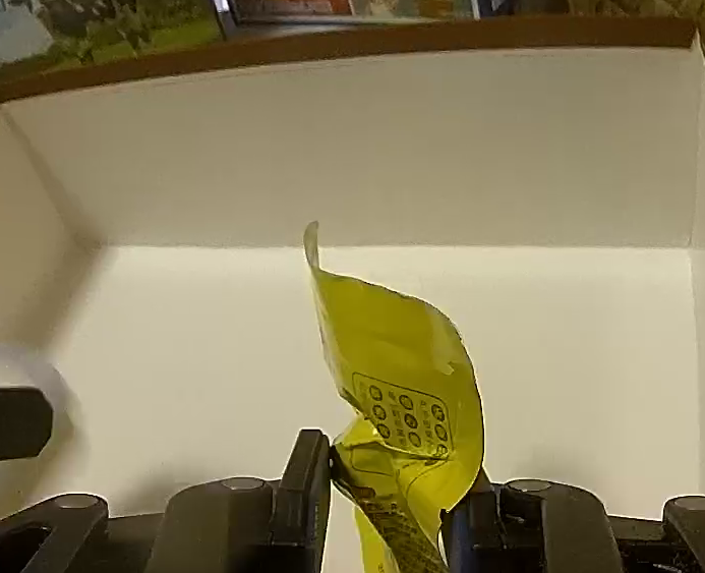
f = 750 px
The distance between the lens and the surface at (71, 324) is 0.388 metres.
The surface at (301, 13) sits 0.560 metres from the camera.
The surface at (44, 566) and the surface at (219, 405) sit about 0.256 metres from each other.
